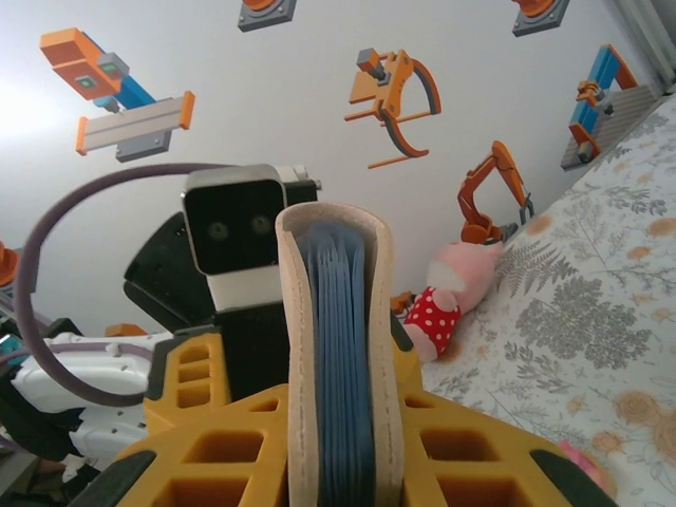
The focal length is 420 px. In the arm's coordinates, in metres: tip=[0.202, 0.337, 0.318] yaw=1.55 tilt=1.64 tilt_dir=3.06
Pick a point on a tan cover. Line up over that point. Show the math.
Tan cover: pixel (294, 221)
Going straight down, the gripper lands: below the picture
Error right in the picture ≈ 0.019 m
Error up in the picture ≈ 0.010 m
Picture right, in the arm's axes = (cos(yaw), sin(yaw)) = (cos(1.55), sin(1.55)) = (0.021, 1.000)
Picture up, in the arm's axes = (-sin(yaw), cos(yaw)) = (-1.000, 0.021)
Move = error right * picture right + error up * picture up = 0.019 * (0.021, 1.000) + 0.010 * (-1.000, 0.021) = (-0.010, 0.019) m
New position = tip + move = (0.202, 0.337) + (-0.010, 0.019) = (0.192, 0.356) m
Distance to move = sqrt((-0.010)^2 + 0.019^2) = 0.021 m
Lined up before the move (within 0.02 m)? 0.021 >= 0.02, so no
